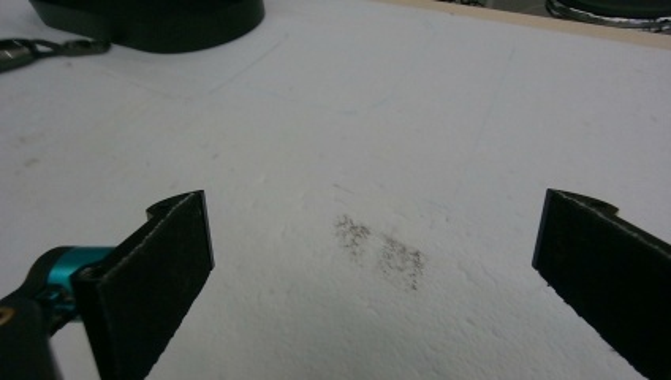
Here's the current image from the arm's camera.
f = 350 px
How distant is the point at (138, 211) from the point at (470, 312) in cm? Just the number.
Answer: 18.3
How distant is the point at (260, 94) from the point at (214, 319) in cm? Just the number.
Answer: 17.8
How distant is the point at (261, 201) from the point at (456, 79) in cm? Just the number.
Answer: 18.2
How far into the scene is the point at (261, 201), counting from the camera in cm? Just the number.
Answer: 19.7
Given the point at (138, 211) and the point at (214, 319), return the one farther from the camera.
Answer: point at (138, 211)
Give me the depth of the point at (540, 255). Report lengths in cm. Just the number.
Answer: 8.9
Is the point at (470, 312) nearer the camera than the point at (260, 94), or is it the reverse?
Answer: point at (470, 312)
